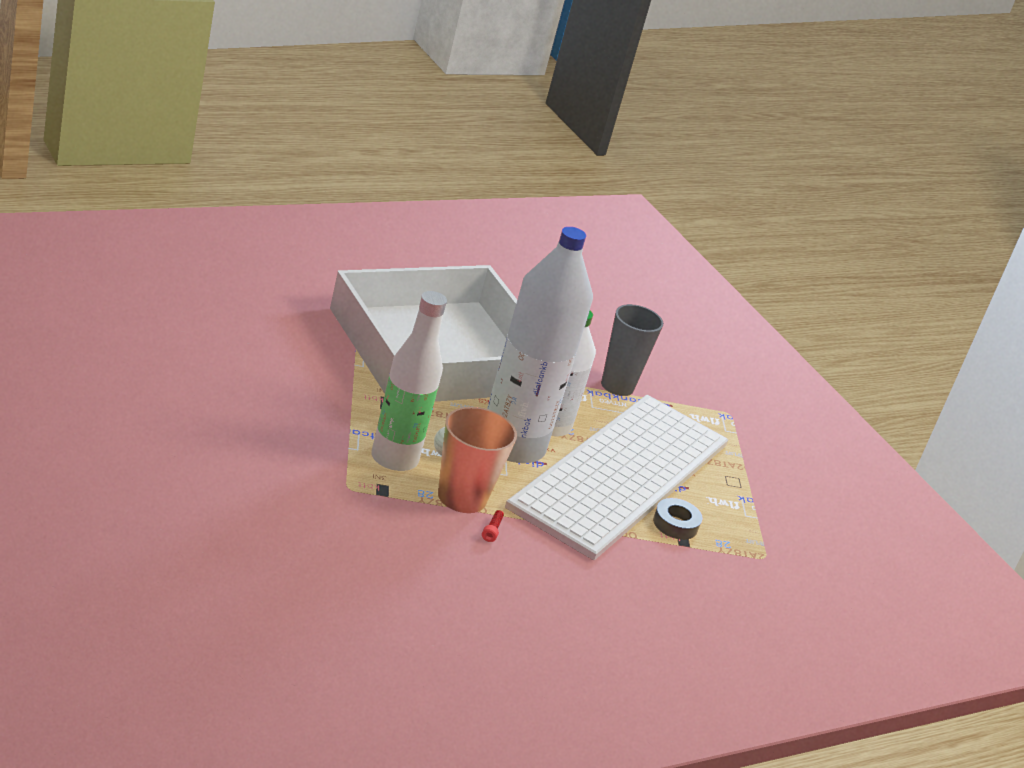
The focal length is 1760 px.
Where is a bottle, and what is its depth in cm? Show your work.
Position in the image: (411, 390)
Edges: (389, 374), (437, 386)
Apparent size = √((437 - 389)² + (386 - 374)²) = 49 px
Physical size ≈ 5.9 cm
Depth = focal length · physical size / apparent size = 1760 · 5.9 / 49 = 211.9 cm
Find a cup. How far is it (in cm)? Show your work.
Position in the image: (473, 457)
Edges: (472, 512), (483, 408)
Apparent size = √((483 - 472)² + (512 - 408)²) = 105 px
Physical size ≈ 12.5 cm
Depth = focal length · physical size / apparent size = 1760 · 12.5 / 105 = 209.5 cm
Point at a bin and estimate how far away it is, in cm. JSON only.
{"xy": [461, 328], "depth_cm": 244.6}
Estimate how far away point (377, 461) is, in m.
2.15
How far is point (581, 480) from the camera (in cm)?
218.6
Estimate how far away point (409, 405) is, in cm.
208.9
